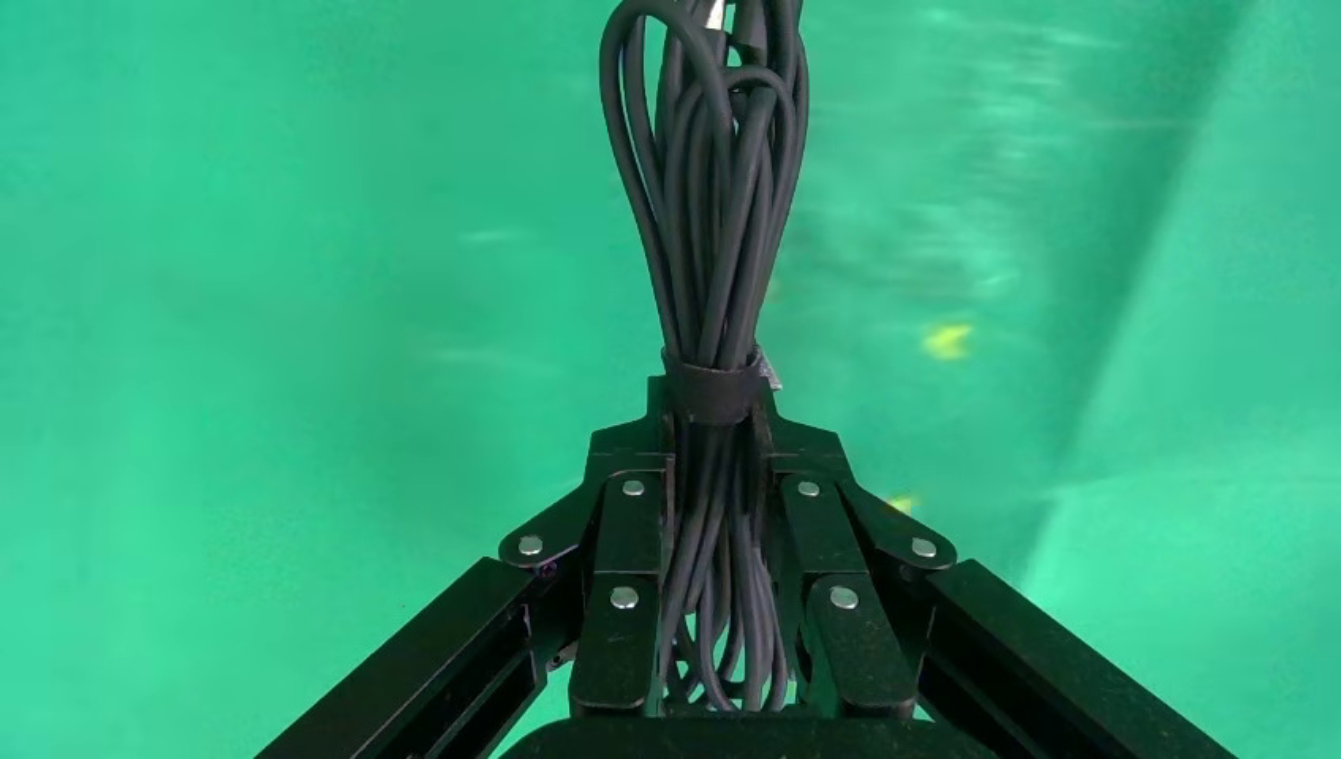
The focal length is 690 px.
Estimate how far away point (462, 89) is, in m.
0.219
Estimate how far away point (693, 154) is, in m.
0.131
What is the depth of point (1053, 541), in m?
0.232
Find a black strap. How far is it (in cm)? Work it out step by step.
Pixel: (713, 394)
Endpoints: (670, 389), (761, 387)
Size in the image = sqrt((761 - 670)^2 + (389 - 387)^2) = 91 px
Physical size ≈ 1.9 cm
Depth = focal length * physical size / size in the image = 690 * 1.9 / 91 = 14.4 cm
